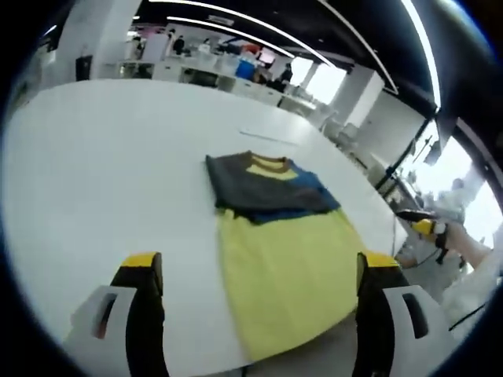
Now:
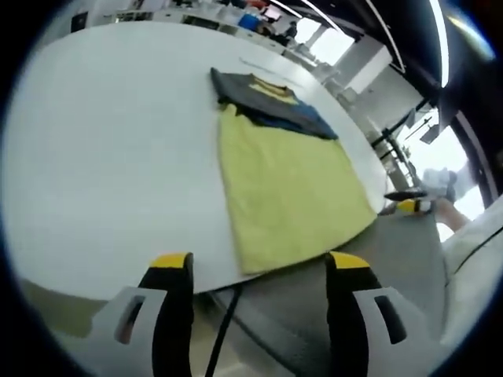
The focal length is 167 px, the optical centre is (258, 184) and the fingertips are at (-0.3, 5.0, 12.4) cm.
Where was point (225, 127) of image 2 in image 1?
[224, 236]
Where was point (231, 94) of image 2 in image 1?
[228, 195]
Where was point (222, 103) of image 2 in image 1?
[219, 207]
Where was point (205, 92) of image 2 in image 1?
[202, 187]
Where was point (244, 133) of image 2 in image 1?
[243, 238]
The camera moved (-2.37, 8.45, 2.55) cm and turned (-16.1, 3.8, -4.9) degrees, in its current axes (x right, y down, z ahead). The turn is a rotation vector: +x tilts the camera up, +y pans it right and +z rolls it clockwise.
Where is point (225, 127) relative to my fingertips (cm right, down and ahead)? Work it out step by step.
Match in image 1: (224, 236)
Lens distortion: too large to triangulate
Depth: about 21.7 cm
Right of the camera: about -4.5 cm
Down from the camera: about -7.9 cm
From the fingertips = (right, down, depth) - fingertips = (-4.5, -7.9, 21.7) - (-0.3, 5.0, 12.4) = (-4.2, -12.9, 9.3) cm
Would closing now pinch that exact spot? no
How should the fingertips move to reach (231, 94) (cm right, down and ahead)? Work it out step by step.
Match in image 1: (228, 195)
Lens distortion: too large to triangulate
Depth: about 24.8 cm
Right of the camera: about -4.5 cm
Down from the camera: about -15.1 cm
From the fingertips = (right, down, depth) - fingertips = (-4.5, -15.1, 24.8) - (-0.3, 5.0, 12.4) = (-4.2, -20.1, 12.4) cm
Would closing now pinch that exact spot? no
